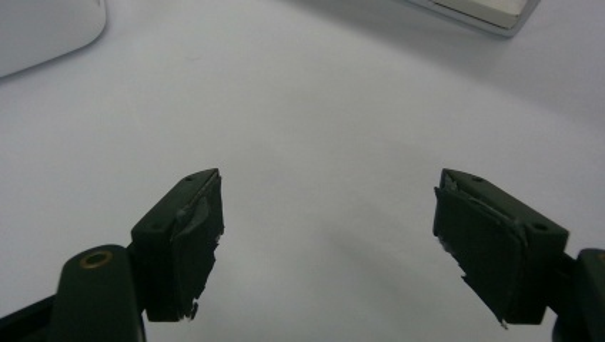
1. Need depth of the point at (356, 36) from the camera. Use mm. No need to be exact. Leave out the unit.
212
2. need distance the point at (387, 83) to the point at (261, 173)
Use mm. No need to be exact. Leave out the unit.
96
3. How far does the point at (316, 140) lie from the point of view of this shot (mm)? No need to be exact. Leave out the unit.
181
